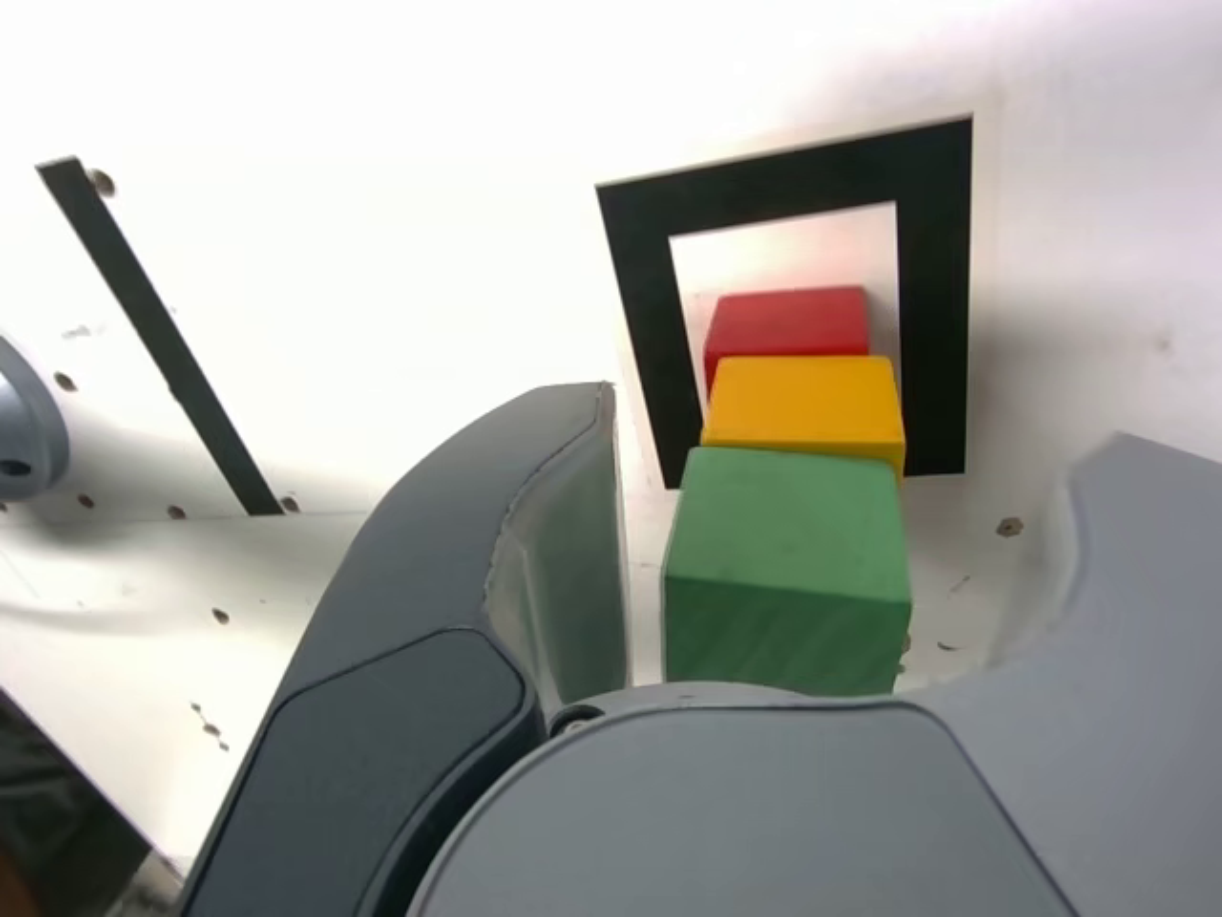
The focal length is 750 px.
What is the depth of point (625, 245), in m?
0.218
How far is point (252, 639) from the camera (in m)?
0.381
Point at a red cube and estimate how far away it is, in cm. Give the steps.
Pixel: (778, 323)
Edge pixels: (704, 347), (866, 308)
Span in the image = √((866 - 704)² + (347 - 308)²) = 167 px
True span ≈ 4.5 cm
Distance = focal length · true span / span in the image = 750 · 4.5 / 167 = 20.2 cm
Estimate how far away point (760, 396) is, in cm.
16.2
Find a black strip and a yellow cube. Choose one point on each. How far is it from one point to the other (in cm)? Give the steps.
Black strip: pixel (65, 180), depth ≈ 25.1 cm
Yellow cube: pixel (833, 405), depth ≈ 15.5 cm
Gap across the image ≈ 24.6 cm
Depth gap = 25.1 - 15.5 = 9.6 cm
Distance = √(gap across the image² + depth gap²) = √(24.6² + 9.6²) = 26.4 cm
